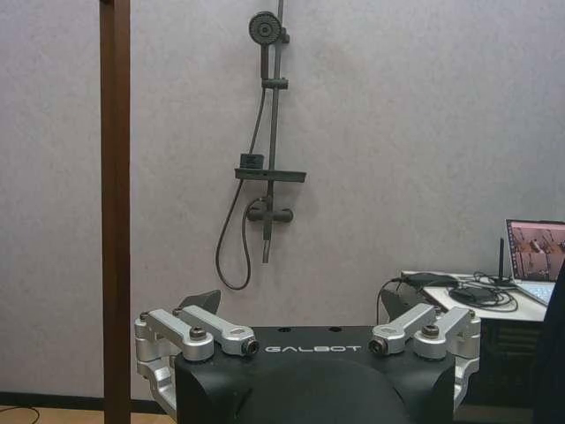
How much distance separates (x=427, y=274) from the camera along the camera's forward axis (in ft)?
4.278

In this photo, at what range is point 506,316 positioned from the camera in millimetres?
1006

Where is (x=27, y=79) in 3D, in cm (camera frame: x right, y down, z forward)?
(-109.9, -59.6, 147.8)

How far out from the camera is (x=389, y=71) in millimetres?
1443

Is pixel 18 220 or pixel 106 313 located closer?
pixel 106 313

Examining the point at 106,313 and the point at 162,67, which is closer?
the point at 106,313

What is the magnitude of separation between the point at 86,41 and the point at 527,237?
1947 millimetres

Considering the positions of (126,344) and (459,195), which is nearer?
(126,344)

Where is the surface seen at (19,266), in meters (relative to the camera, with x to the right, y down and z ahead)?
(-1.197, 0.219, 1.562)

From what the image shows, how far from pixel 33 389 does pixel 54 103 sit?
1.315 meters

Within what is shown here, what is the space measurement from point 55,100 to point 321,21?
46.62 inches

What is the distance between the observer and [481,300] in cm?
111.0

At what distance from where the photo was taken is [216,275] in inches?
60.80

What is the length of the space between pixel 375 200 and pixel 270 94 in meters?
0.634

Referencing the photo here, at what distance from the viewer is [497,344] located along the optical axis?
3.450 ft

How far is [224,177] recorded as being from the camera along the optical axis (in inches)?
59.10

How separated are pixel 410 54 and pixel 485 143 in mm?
489

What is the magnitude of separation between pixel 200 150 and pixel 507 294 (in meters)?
1.283

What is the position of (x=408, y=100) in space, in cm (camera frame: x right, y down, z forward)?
(52.2, -49.4, 145.3)

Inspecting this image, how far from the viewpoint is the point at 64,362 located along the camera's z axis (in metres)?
1.603

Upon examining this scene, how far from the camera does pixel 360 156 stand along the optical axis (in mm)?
1482
